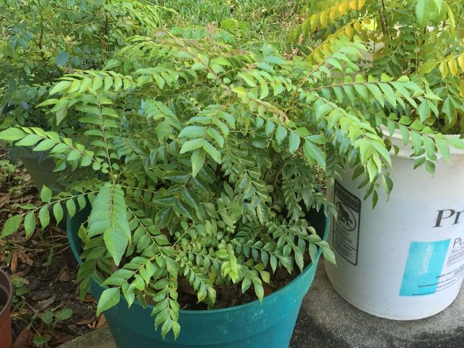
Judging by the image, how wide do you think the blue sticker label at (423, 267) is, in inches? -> 2.7
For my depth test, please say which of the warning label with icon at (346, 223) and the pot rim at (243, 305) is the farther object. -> warning label with icon
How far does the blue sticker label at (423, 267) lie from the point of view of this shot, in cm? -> 136.8
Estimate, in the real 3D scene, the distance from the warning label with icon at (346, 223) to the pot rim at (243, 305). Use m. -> 0.368
